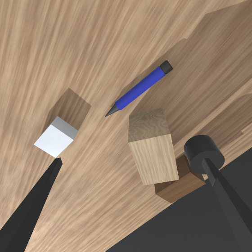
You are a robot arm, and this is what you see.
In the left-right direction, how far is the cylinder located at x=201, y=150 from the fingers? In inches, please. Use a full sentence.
Taken left-right from the claw, the cylinder located at x=201, y=150 is located 3.0 in to the right.

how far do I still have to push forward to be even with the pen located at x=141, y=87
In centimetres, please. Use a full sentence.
In the gripper's forward direction, the gap from the tips to the pen located at x=141, y=87 measures 7.5 cm.

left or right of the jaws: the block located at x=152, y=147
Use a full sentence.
Relative to the gripper, the block located at x=152, y=147 is on the right.

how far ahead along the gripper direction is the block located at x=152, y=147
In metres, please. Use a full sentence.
The approach-axis offset between the TCP and the block located at x=152, y=147 is 0.037 m.

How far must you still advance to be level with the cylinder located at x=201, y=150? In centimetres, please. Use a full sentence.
The remaining forward travel before the fingers are even with the cylinder located at x=201, y=150 is 6.0 cm.

